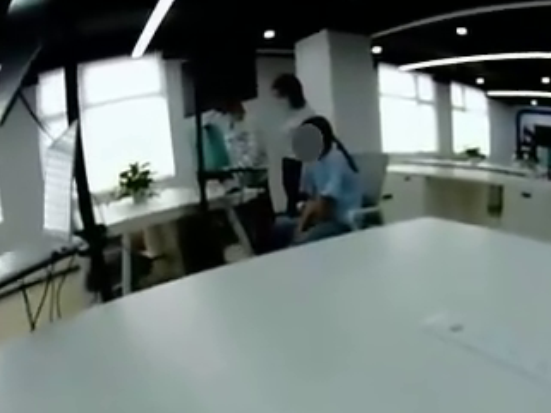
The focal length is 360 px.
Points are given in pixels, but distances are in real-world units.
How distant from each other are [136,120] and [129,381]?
419.2cm

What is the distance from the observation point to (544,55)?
332.2 centimetres

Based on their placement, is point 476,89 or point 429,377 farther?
point 476,89

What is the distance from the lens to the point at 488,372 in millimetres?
301

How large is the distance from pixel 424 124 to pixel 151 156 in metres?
4.02

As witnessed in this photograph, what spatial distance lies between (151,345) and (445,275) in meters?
0.50

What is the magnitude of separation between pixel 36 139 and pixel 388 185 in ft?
12.53

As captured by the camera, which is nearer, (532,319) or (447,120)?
(532,319)

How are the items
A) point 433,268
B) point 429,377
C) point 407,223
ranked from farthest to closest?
point 407,223 > point 433,268 > point 429,377

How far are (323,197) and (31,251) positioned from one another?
1615 millimetres

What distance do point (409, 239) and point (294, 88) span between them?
1658 millimetres

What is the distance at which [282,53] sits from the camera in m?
4.60

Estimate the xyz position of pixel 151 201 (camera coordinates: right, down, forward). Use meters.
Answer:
(-0.884, -0.072, 2.529)

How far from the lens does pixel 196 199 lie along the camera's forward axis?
2191 millimetres

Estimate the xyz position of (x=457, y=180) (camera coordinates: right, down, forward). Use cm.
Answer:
(145.9, -27.7, 272.9)

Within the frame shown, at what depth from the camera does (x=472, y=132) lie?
18.465ft

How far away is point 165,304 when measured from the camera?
0.59 meters

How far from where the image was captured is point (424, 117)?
17.638 feet

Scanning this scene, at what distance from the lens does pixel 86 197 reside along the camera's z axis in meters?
0.83

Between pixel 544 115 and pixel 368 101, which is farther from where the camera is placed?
pixel 544 115

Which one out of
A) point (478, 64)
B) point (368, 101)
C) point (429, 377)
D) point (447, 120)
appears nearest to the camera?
point (429, 377)

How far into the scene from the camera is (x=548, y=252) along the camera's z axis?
2.196ft

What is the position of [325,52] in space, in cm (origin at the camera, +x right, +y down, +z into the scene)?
(46.6, -168.8, 364.7)
